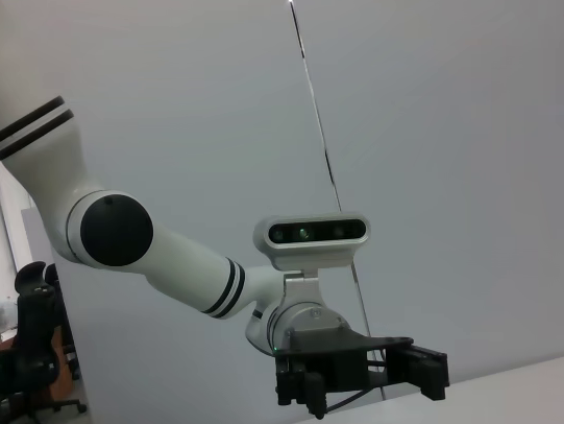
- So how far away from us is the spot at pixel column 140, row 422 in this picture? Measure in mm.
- Around 866 mm.
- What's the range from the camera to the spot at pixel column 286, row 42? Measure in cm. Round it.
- I'd say 88 cm.
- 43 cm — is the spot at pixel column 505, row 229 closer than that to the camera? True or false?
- false
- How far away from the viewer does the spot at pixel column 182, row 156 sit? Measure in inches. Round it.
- The depth is 35 in.
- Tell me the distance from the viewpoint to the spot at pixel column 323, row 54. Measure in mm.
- Roughly 887 mm.
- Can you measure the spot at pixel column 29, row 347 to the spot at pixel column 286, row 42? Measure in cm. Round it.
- Approximately 470 cm.
